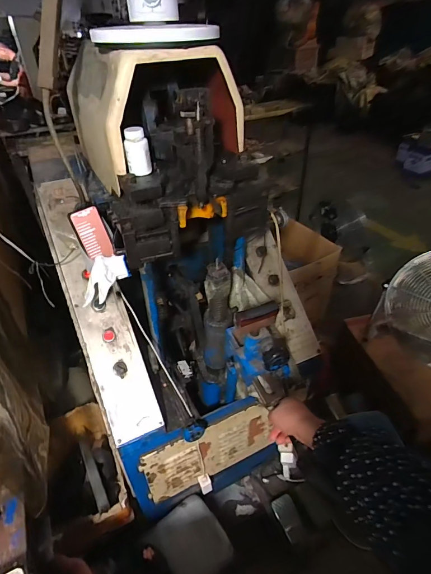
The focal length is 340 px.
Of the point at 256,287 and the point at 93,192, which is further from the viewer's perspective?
the point at 256,287

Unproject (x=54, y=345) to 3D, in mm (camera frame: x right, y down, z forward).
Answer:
(-674, 244, 1416)

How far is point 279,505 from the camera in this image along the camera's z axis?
3.971 ft

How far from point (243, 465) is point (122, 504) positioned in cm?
49.3

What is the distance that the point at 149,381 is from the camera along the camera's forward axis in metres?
0.89

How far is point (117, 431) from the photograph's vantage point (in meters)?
0.84

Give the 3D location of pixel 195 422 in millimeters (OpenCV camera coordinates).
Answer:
(-54, 361, 903)

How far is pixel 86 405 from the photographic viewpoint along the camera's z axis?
3.985 feet

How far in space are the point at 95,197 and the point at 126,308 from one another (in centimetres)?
30.1

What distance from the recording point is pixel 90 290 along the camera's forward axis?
74.2 centimetres

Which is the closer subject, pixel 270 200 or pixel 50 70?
pixel 50 70

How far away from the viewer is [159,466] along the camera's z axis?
0.96 meters

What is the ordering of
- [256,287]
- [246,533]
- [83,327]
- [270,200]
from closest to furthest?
[83,327] < [256,287] < [246,533] < [270,200]

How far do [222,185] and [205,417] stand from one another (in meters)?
0.63

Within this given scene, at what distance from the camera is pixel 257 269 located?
1.06 m

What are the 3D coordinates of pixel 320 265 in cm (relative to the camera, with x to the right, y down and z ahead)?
(40.6, -8.3, 131.2)

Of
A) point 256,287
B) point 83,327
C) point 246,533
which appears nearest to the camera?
point 83,327

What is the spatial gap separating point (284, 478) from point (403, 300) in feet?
2.92

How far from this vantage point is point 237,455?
1.15 metres

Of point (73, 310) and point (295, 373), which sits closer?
point (73, 310)

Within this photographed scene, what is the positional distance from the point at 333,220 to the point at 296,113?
0.79 metres

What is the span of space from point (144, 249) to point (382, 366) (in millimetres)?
1304

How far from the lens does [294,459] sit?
125.2 cm
